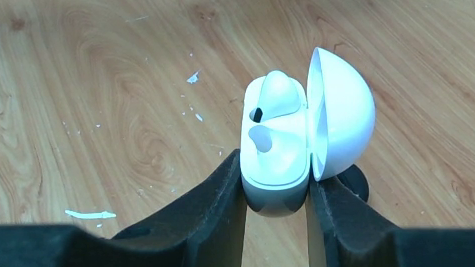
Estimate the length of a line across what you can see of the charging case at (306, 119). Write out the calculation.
True size ~ 4.5 cm
Opposite edges: (241, 174), (359, 75)
Size in the image = sqrt((359 - 241)**2 + (174 - 75)**2) = 154 px
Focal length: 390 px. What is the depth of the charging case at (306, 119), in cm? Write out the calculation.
Depth = focal length * true size / size in the image = 390 * 4.5 / 154 = 11.4 cm
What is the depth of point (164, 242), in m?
0.066
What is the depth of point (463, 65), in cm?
39.6
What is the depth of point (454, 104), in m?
0.366
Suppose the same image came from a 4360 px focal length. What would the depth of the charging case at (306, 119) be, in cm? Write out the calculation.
Depth = focal length * true size / size in the image = 4360 * 4.5 / 154 = 127.4 cm
